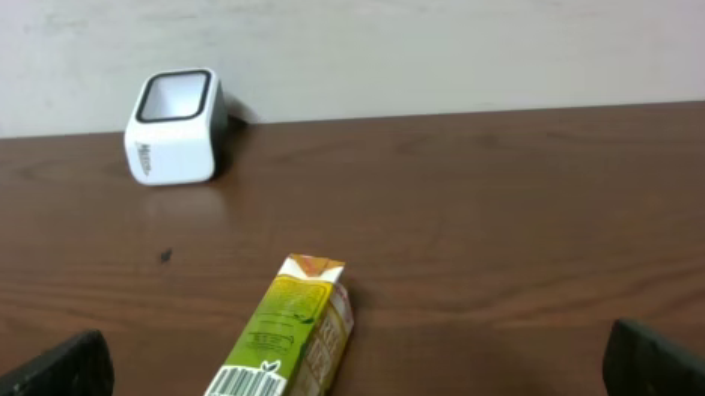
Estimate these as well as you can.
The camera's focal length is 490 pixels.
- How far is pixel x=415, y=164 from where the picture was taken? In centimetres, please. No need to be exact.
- Approximately 50 cm
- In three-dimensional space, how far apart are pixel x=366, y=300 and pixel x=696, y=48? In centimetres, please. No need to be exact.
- Approximately 49 cm
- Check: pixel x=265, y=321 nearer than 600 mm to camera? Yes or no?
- Yes
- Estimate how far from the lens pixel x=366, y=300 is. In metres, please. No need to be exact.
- Approximately 0.34 m
